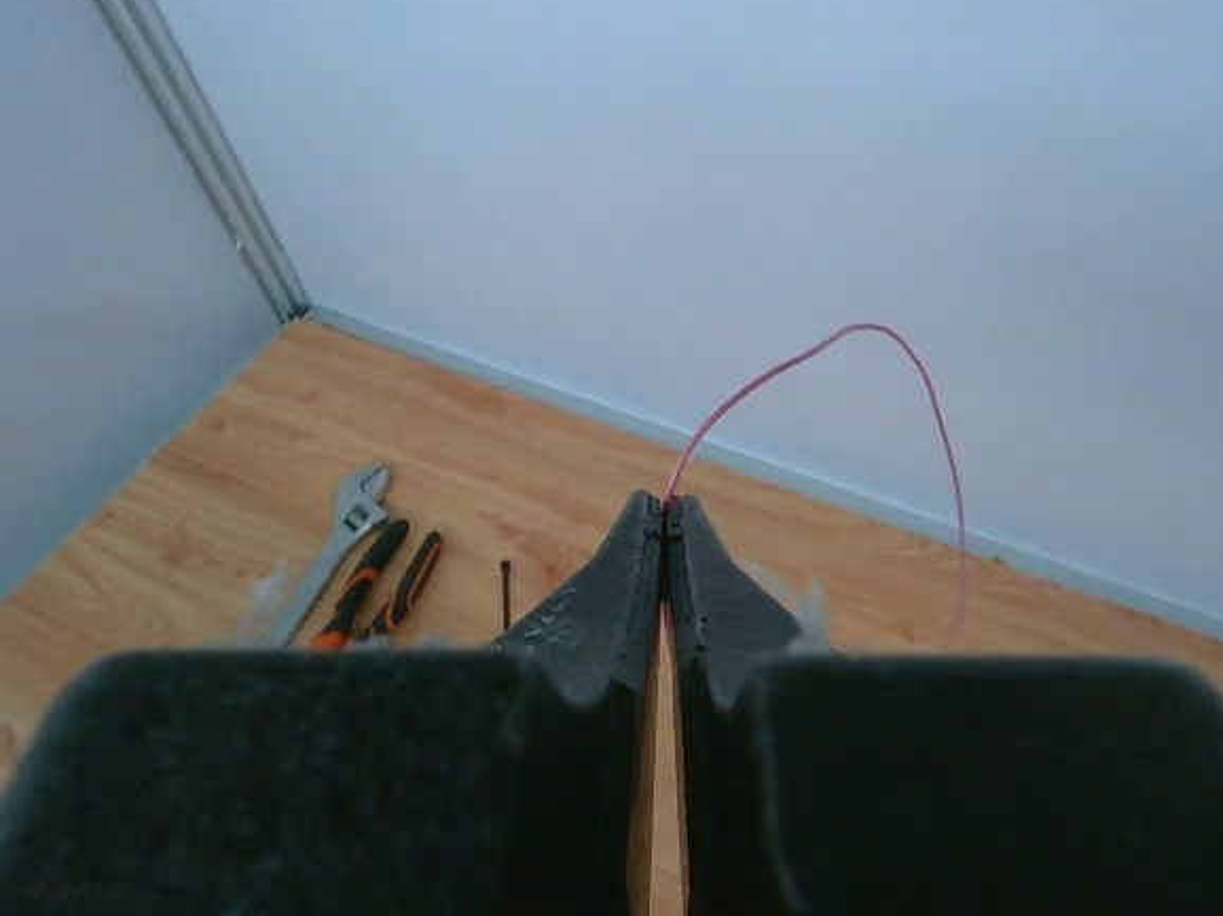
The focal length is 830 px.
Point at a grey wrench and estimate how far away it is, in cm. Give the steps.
Position in the image: (360, 513)
Opposite edges: (299, 628), (382, 465)
Size in the image = sqrt((382 - 299)**2 + (628 - 465)**2) = 183 px
True size ~ 15.5 cm
Depth = focal length * true size / size in the image = 830 * 15.5 / 183 = 70.3 cm
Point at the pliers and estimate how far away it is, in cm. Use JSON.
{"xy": [430, 546], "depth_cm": 68.4}
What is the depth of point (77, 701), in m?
0.034
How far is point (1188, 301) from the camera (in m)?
0.460
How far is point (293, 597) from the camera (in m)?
0.675
